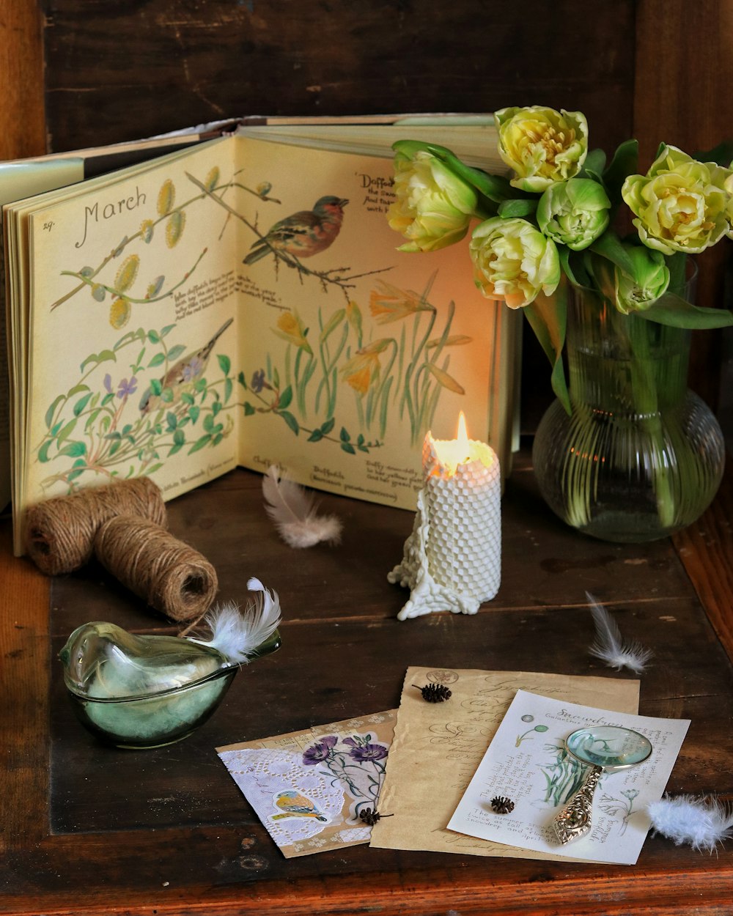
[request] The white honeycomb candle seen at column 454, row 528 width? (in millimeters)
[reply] 50
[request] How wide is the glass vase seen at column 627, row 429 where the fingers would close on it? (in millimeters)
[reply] 110
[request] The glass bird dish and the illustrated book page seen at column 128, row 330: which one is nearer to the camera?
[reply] glass bird dish
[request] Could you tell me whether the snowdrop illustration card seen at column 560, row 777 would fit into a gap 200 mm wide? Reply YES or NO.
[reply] YES.
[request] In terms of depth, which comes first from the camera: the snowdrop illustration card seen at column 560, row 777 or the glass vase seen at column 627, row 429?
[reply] snowdrop illustration card
